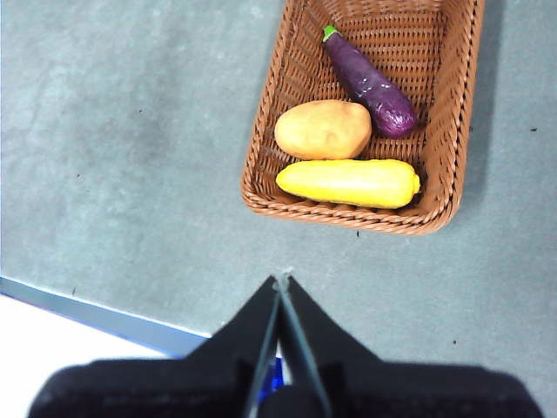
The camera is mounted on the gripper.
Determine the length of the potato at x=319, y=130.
Around 0.090 meters.
